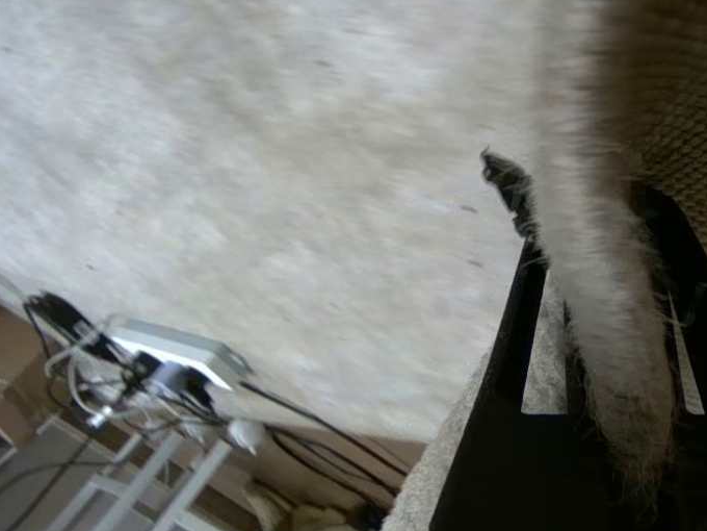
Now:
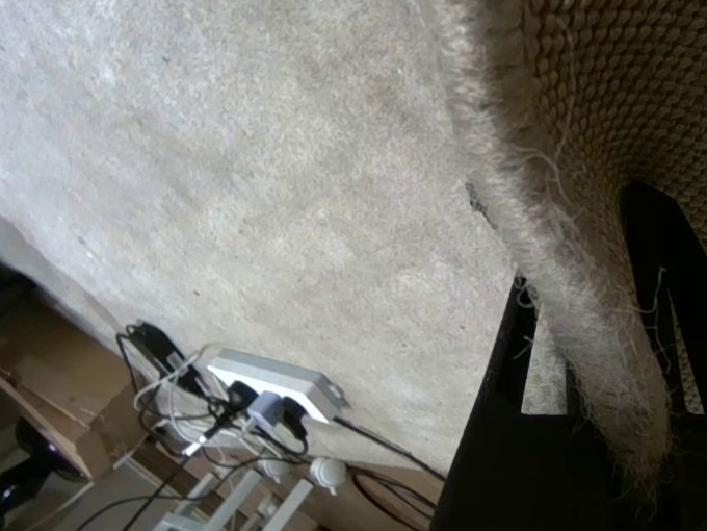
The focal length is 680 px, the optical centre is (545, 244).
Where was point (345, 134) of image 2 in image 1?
[192, 129]
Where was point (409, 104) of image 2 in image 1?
[242, 106]
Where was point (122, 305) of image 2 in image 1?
[22, 276]
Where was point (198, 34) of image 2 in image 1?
[33, 28]
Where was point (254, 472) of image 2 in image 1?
[176, 433]
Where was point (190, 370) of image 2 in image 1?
[100, 338]
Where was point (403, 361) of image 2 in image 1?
[292, 334]
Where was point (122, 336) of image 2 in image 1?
[28, 306]
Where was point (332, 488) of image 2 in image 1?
[251, 448]
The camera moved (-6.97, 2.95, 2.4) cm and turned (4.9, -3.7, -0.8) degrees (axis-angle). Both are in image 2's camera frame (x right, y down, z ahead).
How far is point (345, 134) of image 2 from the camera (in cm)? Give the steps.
In image 1: (192, 129)
Lens distortion: small
Corrected for the turn = (192, 129) rotated by (-4.9, 3.7, 0.8) degrees = (251, 186)
Parallax in x = 251 - 345 = -94 px
Pixels from centre = 251 - 545 = -294 px
Depth = (focal length * move right - pixels from centre * move ahead) / parallax = (680 * (-6.97) - (-294) * 2.4) / (-94) = (-4739.6 - (-705.6)) / (-94) = -4034 / (-94) = 42.9 cm
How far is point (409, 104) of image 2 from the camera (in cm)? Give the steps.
In image 1: (242, 106)
Lens distortion: small
Corrected for the turn = (242, 106) rotated by (-4.9, 3.7, 0.8) degrees = (298, 165)
Parallax in x = 298 - 409 = -111 px
Pixels from centre = 298 - 545 = -247 px
Depth = (focal length * move right - pixels from centre * move ahead) / parallax = (680 * (-6.97) - (-247) * 2.4) / (-111) = (-4739.6 - (-592.8)) / (-111) = -4146.8 / (-111) = 37.4 cm
